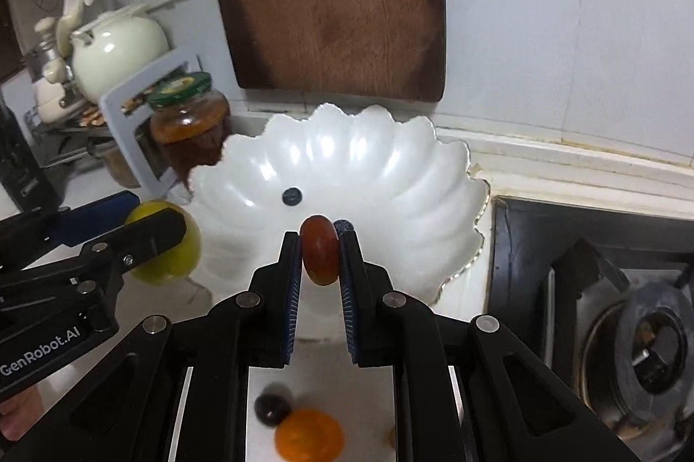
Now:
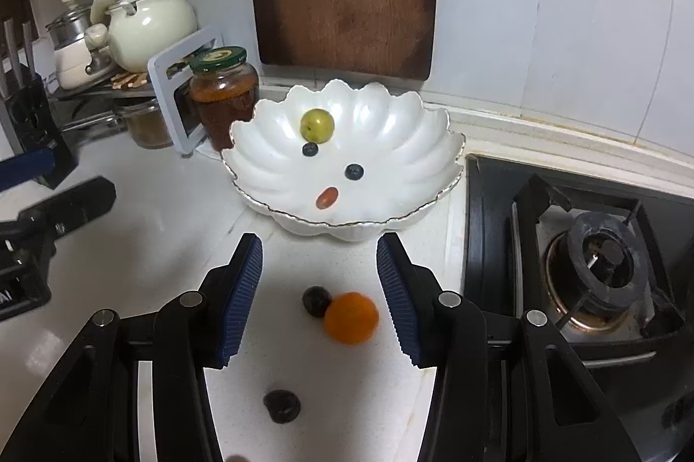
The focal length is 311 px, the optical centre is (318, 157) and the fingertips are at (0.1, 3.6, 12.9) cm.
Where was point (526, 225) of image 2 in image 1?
[565, 304]
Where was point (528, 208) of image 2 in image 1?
[570, 283]
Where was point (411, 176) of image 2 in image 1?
[418, 236]
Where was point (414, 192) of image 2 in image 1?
[422, 259]
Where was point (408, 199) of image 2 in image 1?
[414, 270]
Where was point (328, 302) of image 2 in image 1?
[284, 413]
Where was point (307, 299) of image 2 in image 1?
[259, 406]
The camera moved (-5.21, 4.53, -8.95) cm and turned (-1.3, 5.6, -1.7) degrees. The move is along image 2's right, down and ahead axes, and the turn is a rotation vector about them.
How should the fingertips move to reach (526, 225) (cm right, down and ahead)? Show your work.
Same point in image 1: (565, 304)
Lens distortion: too large to triangulate
Depth ~ 25.4 cm
Right of the camera ~ 20.8 cm
Down from the camera ~ 6.8 cm
Offset = (right, down, depth) - fingertips = (20.8, 6.8, 25.4) - (0.1, 3.6, 12.9) = (20.7, 3.2, 12.5) cm
Would closing now pinch that exact spot? no
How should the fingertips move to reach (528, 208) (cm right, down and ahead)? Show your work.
Same point in image 1: (570, 283)
Lens distortion: too large to triangulate
Depth ~ 26.3 cm
Right of the camera ~ 21.6 cm
Down from the camera ~ 5.3 cm
Offset = (right, down, depth) - fingertips = (21.6, 5.3, 26.3) - (0.1, 3.6, 12.9) = (21.5, 1.7, 13.4) cm
Would closing now pinch that exact spot? no
